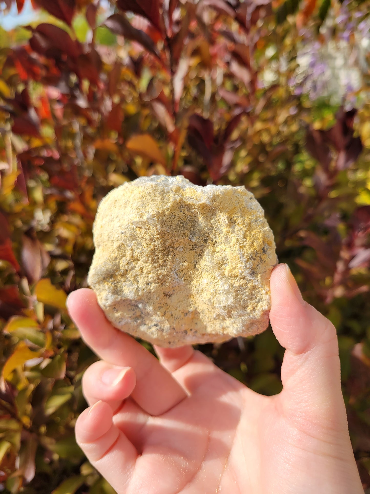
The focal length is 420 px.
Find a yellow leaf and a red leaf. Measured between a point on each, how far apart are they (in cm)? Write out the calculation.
Yellow leaf: pixel (146, 148), depth ≈ 30.9 cm
Red leaf: pixel (131, 32), depth ≈ 29.2 cm
Gap in the image plane ≈ 7.7 cm
Depth gap = 30.9 - 29.2 = 1.7 cm
Distance = sqrt(gap in the image plane^2 + depth gap^2) = sqrt(7.7^2 + 1.7^2) = 7.9 cm
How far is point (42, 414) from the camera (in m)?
0.315
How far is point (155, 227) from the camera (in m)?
0.255
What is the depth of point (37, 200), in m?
0.407
